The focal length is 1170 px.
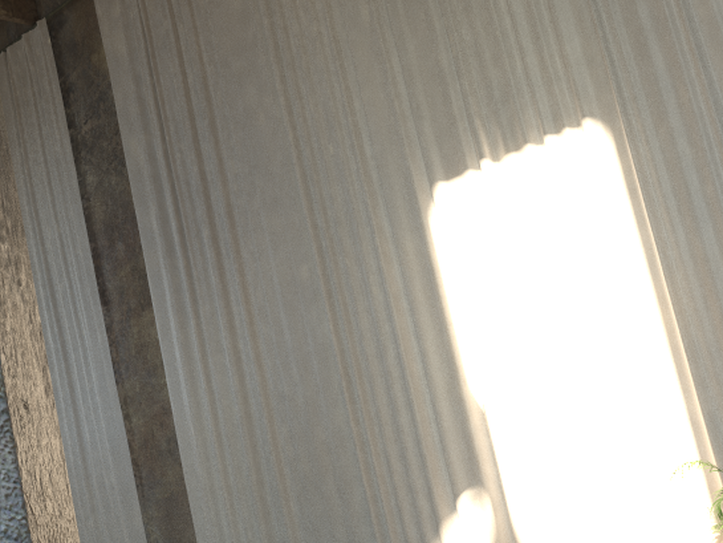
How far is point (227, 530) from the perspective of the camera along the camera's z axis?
13.0m

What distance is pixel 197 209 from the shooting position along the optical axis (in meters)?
13.4

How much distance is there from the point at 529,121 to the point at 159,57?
5.03m

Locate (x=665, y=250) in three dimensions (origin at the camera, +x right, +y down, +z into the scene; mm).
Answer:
(2468, -162, 9875)

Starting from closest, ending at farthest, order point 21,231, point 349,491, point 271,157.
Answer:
point 21,231, point 349,491, point 271,157

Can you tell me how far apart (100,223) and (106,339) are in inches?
58.8

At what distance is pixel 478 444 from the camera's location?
1089cm

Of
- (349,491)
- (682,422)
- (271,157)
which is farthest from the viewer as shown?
(271,157)

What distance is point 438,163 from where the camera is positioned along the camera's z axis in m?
11.3

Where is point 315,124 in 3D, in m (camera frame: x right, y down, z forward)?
(-0.49, -1.52, 12.21)

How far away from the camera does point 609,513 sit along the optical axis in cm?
1010

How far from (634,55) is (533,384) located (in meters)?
2.94

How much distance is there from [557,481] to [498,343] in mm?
1351

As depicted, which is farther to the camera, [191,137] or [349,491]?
[191,137]

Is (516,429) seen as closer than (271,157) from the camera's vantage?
Yes

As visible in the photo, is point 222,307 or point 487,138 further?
point 222,307

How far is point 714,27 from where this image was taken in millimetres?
9728

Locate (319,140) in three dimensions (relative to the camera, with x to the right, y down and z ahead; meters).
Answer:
(-0.45, -1.35, 12.17)

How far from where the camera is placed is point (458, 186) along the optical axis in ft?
36.6

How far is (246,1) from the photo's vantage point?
12905mm

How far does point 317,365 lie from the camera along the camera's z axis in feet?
39.7

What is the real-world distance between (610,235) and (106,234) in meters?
6.83

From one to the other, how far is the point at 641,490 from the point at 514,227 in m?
2.58
